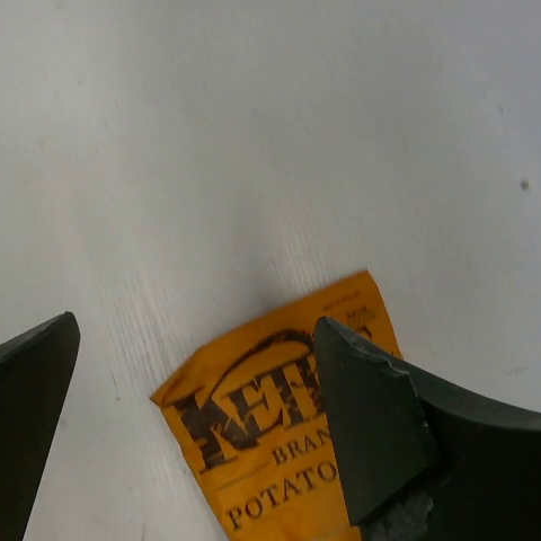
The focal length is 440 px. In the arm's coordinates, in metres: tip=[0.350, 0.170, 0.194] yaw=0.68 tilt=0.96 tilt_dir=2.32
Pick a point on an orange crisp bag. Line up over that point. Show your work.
Orange crisp bag: pixel (241, 408)
Spot straight below the gripper: (228, 317)
Gap right in the image ≈ 0.011 m
Gap up in the image ≈ -0.056 m
Image right, in the arm's axes = (cos(yaw), sin(yaw)) = (cos(0.68), sin(0.68)) = (0.778, 0.629)
Image up, in the arm's axes = (-sin(yaw), cos(yaw)) = (-0.629, 0.778)
Move = gap right · image right + gap up · image up = 0.011 · (0.778, 0.629) + (-0.056) · (-0.629, 0.778) = (0.044, -0.037) m
New position = tip + move = (0.350, 0.170) + (0.044, -0.037) = (0.394, 0.133) m
Length of the move = √(0.044² + (-0.037)²) = 0.057 m
Lined up already (within 0.02 m)? 0.057 ≥ 0.02, so no
